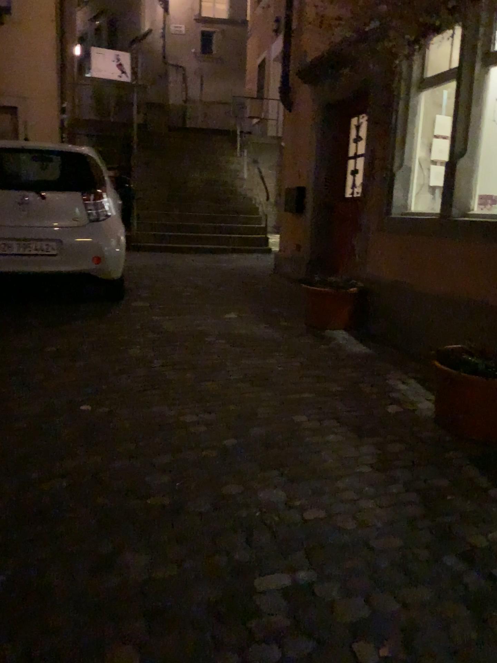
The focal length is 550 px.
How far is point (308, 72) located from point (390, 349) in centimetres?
219

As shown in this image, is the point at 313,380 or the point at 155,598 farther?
the point at 313,380

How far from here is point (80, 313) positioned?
4.77 meters

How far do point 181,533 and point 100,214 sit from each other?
3.51 m

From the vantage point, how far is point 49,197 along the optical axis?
15.4 ft

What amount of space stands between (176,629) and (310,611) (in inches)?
16.1

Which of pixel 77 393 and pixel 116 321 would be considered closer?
pixel 77 393

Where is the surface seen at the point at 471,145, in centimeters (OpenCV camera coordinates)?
(140, -112, 344)

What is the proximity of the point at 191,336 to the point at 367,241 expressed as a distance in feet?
5.71

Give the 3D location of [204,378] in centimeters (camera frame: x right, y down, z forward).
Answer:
(-27, 34, 347)

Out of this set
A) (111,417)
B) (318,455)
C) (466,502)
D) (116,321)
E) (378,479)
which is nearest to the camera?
(466,502)

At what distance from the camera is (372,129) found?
176 inches

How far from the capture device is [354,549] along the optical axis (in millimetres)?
1956

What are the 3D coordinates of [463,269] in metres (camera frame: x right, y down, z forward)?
(1.35, -0.34, 3.45)

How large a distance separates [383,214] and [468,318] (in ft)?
4.94

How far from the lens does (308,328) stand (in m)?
4.57

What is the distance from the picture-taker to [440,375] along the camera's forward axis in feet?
9.24

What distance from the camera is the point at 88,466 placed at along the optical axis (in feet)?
8.02

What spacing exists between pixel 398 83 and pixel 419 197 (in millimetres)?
903

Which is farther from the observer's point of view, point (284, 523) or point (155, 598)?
point (284, 523)

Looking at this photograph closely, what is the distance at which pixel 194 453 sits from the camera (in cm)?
257

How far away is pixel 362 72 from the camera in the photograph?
422 cm

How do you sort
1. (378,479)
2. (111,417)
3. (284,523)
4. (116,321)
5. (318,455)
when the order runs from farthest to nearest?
(116,321), (111,417), (318,455), (378,479), (284,523)
